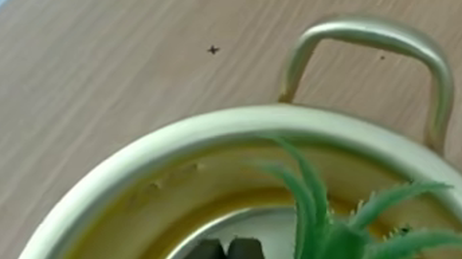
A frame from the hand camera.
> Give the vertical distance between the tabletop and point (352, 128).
Approximately 74 mm
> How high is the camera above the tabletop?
Approximately 226 mm
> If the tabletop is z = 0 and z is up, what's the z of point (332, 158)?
Approximately 60 mm
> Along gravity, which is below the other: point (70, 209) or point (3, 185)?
Point (3, 185)
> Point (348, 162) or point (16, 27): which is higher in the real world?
Point (348, 162)
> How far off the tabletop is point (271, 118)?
Approximately 73 mm
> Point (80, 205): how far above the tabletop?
Approximately 73 mm
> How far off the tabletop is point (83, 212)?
Approximately 73 mm
